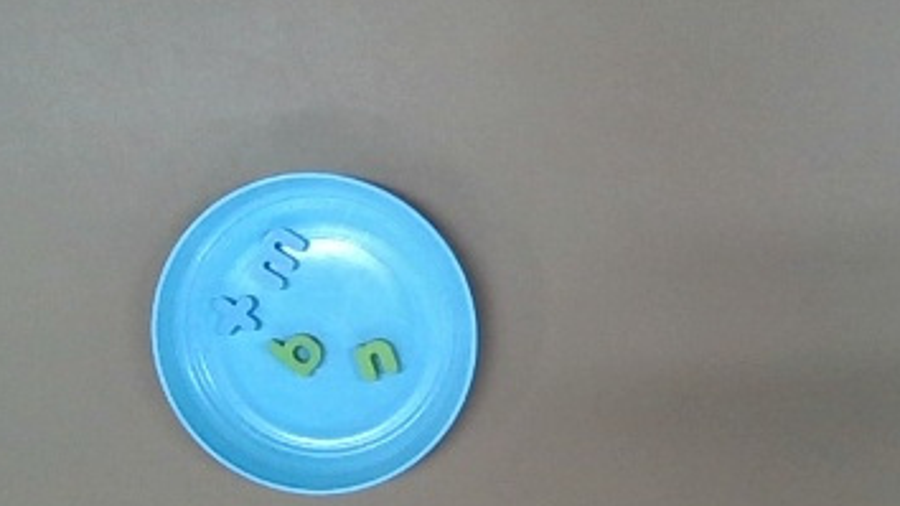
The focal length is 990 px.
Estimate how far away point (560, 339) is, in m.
0.623
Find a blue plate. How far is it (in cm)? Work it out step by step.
Pixel: (316, 314)
Edge pixels: (153, 333), (476, 333)
Apparent size = 476 − 153 = 323 px
Actual size ≈ 19.8 cm
Depth = focal length × actual size ÷ apparent size = 990 × 19.8 ÷ 323 = 60.7 cm
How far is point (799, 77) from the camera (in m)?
0.601
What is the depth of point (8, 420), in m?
0.634
